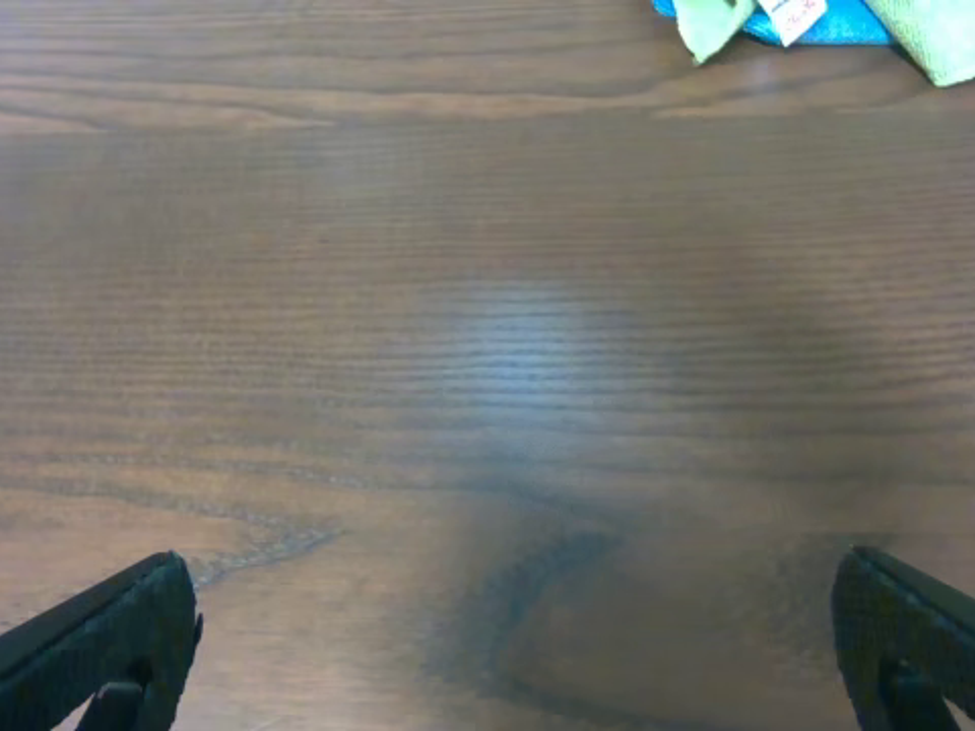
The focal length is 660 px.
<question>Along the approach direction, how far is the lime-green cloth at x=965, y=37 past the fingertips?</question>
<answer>0.227m</answer>
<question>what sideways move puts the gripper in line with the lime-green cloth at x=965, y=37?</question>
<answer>right: 0.188m</answer>
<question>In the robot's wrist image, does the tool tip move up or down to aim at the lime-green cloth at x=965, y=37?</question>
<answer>up</answer>
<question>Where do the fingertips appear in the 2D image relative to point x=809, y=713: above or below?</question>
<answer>above</answer>
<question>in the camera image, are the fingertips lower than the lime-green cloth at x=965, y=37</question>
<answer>yes</answer>
